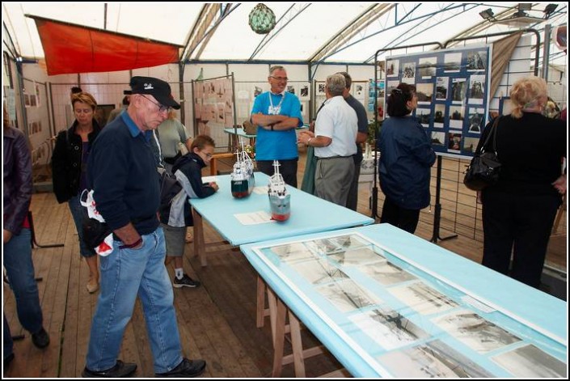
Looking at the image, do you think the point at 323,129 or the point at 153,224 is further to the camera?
the point at 323,129

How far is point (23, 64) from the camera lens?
9.45 m

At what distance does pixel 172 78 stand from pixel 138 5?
11.0ft

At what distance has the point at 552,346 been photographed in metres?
1.12

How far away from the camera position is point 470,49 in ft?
10.7

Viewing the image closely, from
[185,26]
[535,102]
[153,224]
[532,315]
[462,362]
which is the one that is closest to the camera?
[462,362]

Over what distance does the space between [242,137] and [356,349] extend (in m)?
7.38

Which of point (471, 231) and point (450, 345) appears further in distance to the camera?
point (471, 231)

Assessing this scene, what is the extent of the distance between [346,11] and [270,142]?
25.2ft

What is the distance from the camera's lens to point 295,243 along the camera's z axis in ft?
6.34

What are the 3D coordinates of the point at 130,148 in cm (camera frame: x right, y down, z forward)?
(-61, -17, 173)

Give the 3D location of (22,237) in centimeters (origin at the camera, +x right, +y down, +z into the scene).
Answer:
(-134, 24, 222)

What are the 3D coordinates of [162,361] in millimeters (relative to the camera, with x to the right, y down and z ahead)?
(-590, 824, 2098)

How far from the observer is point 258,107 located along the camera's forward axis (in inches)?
150

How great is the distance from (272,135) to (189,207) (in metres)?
1.09

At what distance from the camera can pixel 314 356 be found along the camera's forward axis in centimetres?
236

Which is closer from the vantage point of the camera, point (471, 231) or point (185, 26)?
point (471, 231)

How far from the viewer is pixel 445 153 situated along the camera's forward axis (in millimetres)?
3637

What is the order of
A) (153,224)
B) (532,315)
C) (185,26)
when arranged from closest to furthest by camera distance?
1. (532,315)
2. (153,224)
3. (185,26)

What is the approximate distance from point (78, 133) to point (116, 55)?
7.93ft

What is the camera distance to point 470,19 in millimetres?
11477

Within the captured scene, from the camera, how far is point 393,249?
184 cm

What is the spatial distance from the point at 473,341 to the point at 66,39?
4.60 m
